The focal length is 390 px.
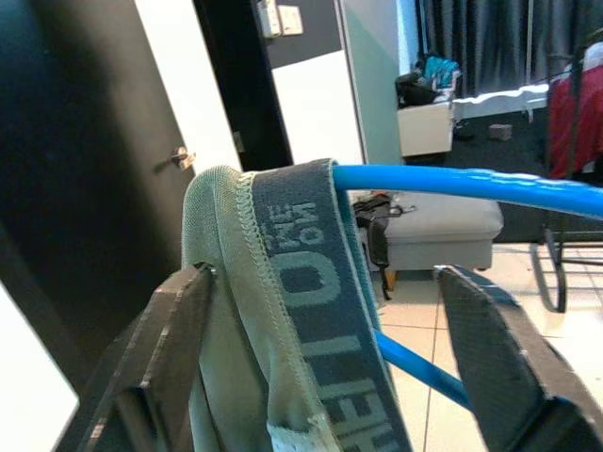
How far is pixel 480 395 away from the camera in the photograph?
8.4 centimetres

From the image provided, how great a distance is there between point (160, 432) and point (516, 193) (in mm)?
85

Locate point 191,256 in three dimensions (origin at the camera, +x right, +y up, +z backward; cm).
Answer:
(-3.3, -0.9, -11.2)

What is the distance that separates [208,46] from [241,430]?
1097 millimetres

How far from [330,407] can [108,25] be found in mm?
961

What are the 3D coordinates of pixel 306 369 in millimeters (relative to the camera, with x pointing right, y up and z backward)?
(1, -40, -104)

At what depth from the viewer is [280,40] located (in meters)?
1.104

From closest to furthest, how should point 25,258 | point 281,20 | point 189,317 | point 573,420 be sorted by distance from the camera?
1. point 573,420
2. point 189,317
3. point 25,258
4. point 281,20

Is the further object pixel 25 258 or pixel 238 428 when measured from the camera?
pixel 25 258

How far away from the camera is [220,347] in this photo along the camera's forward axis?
0.112 metres

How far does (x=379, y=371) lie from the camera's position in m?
0.107

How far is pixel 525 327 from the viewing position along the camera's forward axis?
7.6cm

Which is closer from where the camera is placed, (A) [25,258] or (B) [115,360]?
(B) [115,360]

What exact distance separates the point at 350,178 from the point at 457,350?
0.173ft

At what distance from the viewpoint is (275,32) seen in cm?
104.1

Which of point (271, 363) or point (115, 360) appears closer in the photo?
point (115, 360)

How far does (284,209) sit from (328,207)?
0.012 m

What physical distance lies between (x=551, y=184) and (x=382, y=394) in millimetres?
73

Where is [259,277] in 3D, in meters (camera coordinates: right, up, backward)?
(-0.012, -0.014, -0.102)

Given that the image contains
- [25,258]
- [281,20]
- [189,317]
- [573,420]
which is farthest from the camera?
[281,20]

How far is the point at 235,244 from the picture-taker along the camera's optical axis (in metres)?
0.102

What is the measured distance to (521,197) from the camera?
77mm

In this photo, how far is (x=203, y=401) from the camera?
4.61 inches
